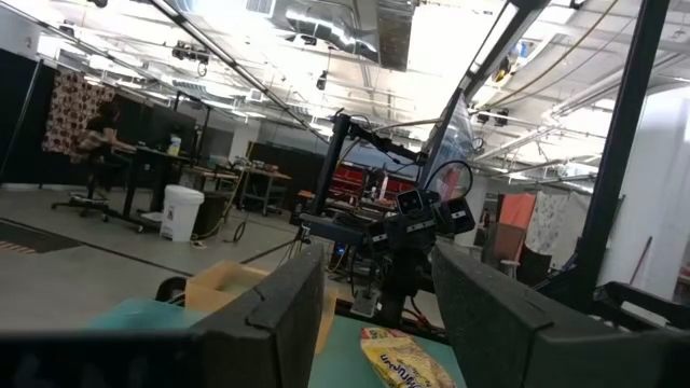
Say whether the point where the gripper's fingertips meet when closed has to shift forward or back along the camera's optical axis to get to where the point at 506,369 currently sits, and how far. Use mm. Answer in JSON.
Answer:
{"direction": "back", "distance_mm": 43}

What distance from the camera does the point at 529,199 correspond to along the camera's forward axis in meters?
3.534

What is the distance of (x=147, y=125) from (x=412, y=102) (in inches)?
135.79

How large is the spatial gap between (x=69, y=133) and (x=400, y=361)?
17.932ft

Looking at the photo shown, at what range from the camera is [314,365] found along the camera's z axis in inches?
20.41

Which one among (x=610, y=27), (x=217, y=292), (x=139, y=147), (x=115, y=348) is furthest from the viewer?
(x=139, y=147)

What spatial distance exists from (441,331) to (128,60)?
5.915 m

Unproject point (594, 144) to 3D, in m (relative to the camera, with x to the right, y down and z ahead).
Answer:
(3.105, -0.659, 4.359)

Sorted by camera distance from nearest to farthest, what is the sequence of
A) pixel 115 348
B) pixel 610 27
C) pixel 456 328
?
pixel 115 348
pixel 456 328
pixel 610 27

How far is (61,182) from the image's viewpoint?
14.495 feet

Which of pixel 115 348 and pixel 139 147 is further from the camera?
pixel 139 147

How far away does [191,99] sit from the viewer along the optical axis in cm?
498.5

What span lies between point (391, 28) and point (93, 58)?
443.4 cm

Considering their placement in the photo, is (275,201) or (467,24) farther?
(275,201)

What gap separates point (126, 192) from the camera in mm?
4010

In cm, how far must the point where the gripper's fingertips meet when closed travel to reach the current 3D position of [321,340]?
51.4

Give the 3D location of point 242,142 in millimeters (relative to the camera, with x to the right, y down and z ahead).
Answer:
(-1586, -816, 5227)

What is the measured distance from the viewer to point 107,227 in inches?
144.83

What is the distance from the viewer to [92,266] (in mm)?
2684

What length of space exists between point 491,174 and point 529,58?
5.751ft

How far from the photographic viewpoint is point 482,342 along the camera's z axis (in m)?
0.076

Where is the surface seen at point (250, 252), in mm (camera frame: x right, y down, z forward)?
(-1097, 625, 3936)

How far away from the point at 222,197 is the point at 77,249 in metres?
1.492

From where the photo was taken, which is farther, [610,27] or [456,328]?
[610,27]

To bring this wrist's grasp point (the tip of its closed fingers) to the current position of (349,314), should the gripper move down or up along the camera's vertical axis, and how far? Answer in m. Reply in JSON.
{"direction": "down", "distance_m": 0.230}

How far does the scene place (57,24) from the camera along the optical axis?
4.500 metres

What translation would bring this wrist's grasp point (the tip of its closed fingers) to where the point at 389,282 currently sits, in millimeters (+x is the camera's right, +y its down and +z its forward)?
(78, 161, 627)
